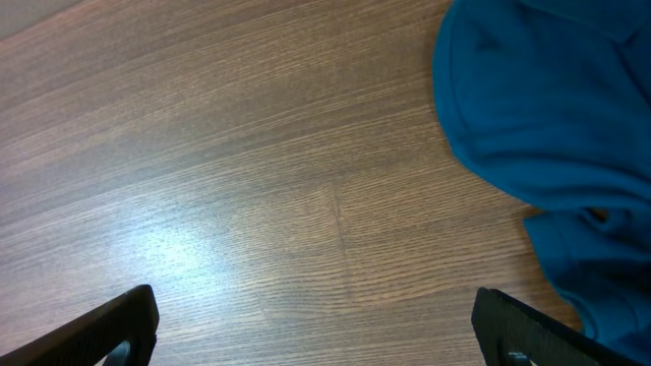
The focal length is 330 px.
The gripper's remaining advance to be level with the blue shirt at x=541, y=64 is 0.172 m.
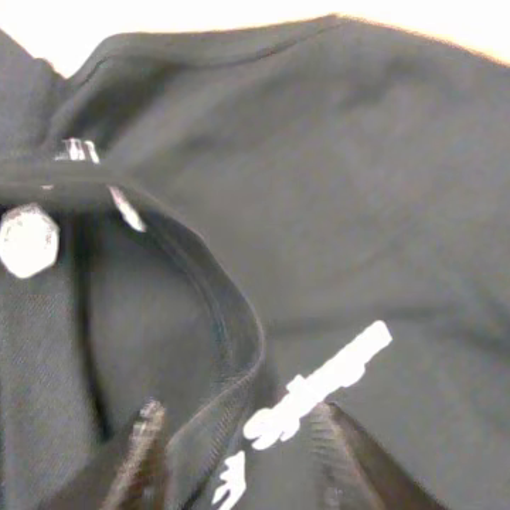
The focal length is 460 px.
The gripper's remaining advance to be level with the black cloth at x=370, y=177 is 0.117 m.
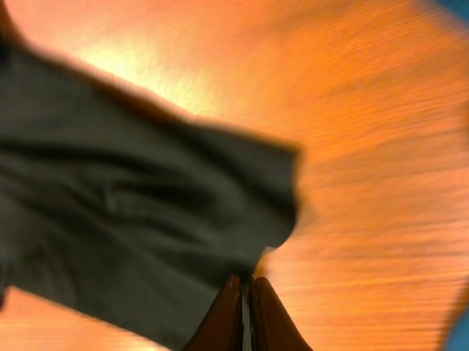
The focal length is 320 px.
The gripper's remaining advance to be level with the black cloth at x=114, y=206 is 0.219 m.
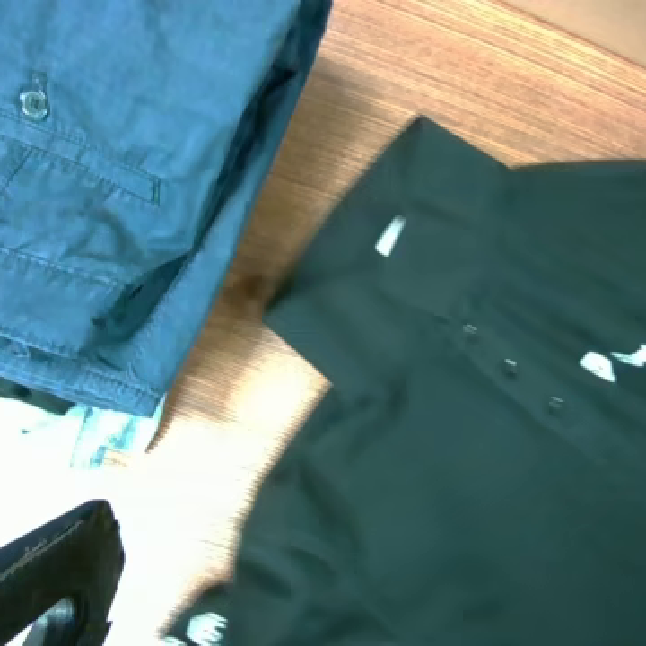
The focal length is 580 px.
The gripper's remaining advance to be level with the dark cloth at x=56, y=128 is 0.225 m.
